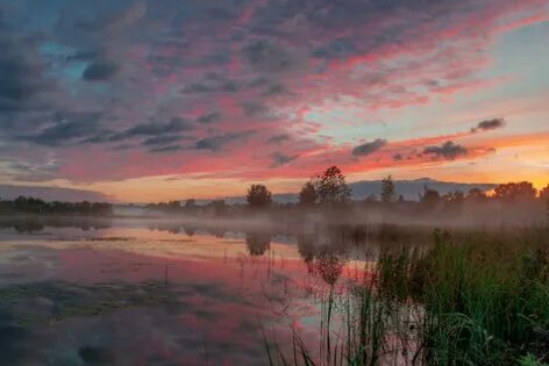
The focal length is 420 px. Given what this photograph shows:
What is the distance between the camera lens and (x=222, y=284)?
50.6ft

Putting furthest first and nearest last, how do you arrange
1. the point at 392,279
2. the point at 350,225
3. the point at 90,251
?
1. the point at 350,225
2. the point at 90,251
3. the point at 392,279

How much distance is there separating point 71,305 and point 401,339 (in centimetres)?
889

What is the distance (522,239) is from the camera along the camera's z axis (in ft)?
46.1

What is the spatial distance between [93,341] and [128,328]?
1035 mm

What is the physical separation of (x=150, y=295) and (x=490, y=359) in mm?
9875

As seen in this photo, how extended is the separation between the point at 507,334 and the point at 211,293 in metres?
8.72

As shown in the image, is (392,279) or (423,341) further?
(392,279)

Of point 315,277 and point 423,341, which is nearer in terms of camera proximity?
point 423,341

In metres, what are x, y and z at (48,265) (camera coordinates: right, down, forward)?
(-10.51, 3.87, 18.76)

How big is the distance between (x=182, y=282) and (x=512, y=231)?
15629 millimetres

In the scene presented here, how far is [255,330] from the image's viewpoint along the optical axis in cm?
955

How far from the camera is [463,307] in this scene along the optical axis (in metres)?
9.13

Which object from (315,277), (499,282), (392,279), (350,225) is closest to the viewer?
(499,282)

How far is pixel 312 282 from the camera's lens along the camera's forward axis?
15830 mm

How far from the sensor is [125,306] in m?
11.4

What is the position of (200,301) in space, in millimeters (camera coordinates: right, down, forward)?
(-2261, 3653, 12453)

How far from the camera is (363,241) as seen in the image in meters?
32.3

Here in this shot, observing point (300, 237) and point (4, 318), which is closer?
point (4, 318)

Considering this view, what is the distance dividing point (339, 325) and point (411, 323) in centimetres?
207

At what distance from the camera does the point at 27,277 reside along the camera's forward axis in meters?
15.6

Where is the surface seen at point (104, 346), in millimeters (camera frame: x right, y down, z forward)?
(-3493, 3372, 8145)

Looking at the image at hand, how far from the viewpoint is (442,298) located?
852 cm
